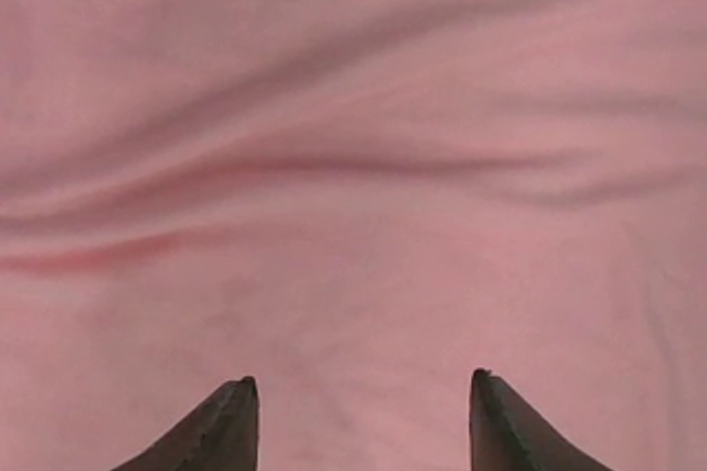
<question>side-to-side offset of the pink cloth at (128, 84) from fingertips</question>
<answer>For the pink cloth at (128, 84): 7.4 centimetres to the left.</answer>
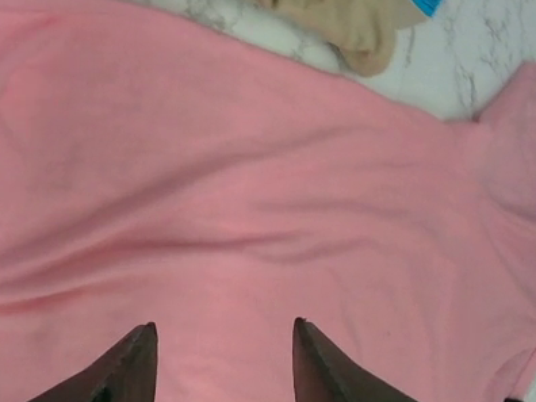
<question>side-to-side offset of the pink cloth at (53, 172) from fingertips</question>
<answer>For the pink cloth at (53, 172): 9.5 centimetres to the left.</answer>
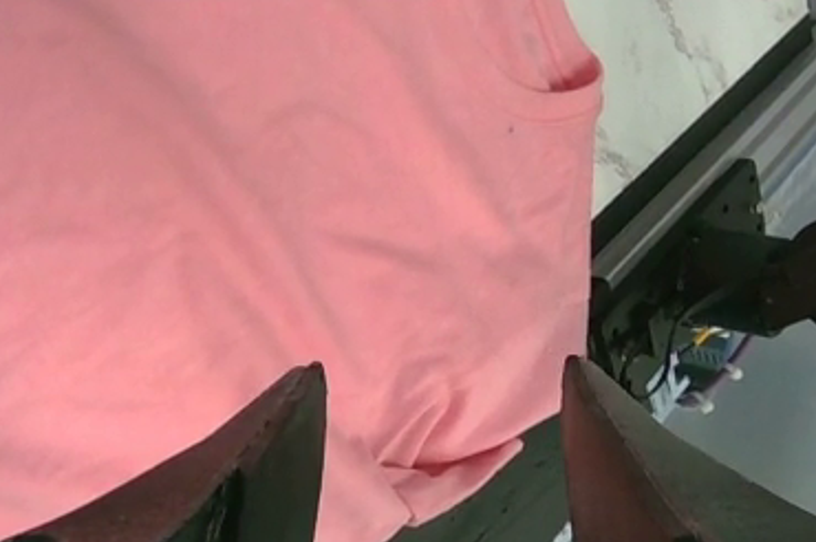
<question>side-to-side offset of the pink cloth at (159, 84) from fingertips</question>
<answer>For the pink cloth at (159, 84): 9.8 centimetres to the left.</answer>
